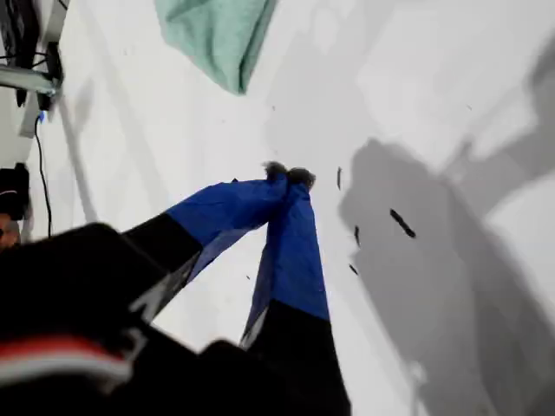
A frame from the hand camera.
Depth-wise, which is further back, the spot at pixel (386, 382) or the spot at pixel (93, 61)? the spot at pixel (93, 61)
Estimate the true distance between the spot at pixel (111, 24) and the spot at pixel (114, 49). 0.029 meters
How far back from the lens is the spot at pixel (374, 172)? 0.206 meters
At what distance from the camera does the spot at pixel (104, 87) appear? 0.449 meters
